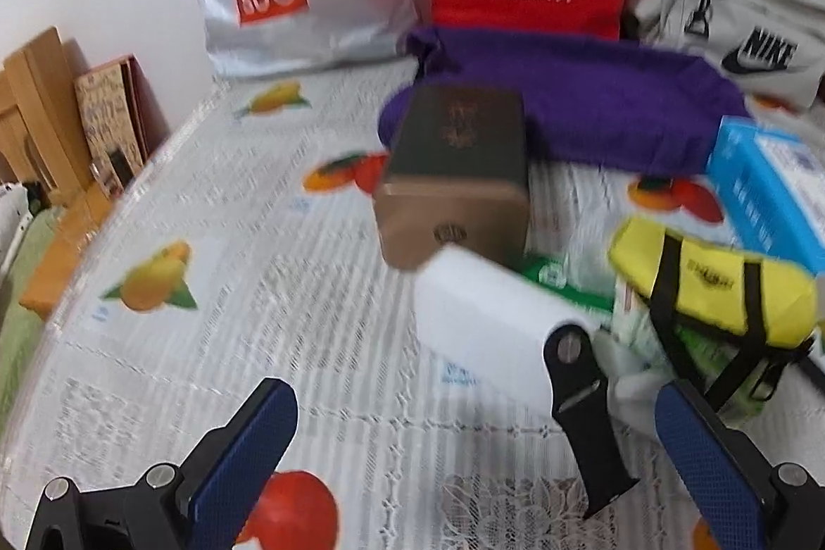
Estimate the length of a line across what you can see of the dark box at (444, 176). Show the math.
True size: about 7.7 cm
Edge pixels: (379, 179), (528, 174)
Apparent size = sqrt((528 - 379)^2 + (179 - 174)^2) = 149 px
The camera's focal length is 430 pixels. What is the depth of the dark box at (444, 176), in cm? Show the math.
Distance = focal length * true size / apparent size = 430 * 7.7 / 149 = 22.2 cm
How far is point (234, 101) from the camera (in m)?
0.40
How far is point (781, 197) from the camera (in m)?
0.23
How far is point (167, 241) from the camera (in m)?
0.26
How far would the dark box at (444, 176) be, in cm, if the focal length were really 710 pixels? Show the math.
Distance = focal length * true size / apparent size = 710 * 7.7 / 149 = 36.7 cm
